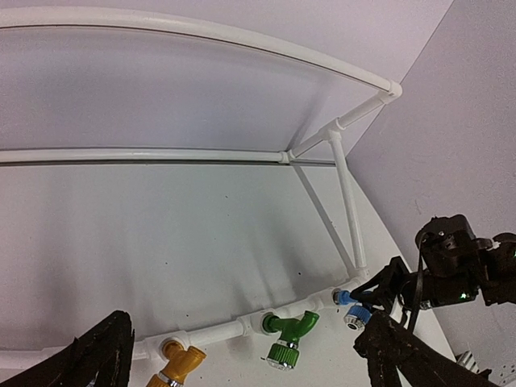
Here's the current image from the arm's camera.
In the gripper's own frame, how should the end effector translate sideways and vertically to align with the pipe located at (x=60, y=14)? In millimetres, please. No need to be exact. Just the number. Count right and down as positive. [-191, -163]
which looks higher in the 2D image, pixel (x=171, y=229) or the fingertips pixel (x=171, y=229)
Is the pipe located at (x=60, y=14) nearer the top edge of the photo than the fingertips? yes
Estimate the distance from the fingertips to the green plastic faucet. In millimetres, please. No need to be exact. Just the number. 257
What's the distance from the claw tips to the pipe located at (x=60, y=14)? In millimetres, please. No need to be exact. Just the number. 310
